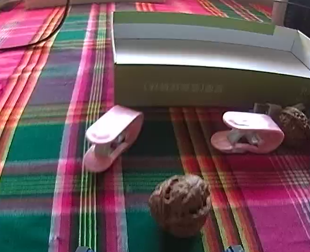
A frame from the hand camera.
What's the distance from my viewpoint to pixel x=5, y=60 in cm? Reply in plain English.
28.0 centimeters, roughly.
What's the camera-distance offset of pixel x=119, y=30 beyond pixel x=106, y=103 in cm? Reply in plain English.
9.6 centimeters behind.
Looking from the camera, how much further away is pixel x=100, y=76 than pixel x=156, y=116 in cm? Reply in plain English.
Pixel x=100, y=76 sits 4.3 centimeters further back.
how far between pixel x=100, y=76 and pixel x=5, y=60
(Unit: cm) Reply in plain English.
That's roughly 11.9 centimeters.
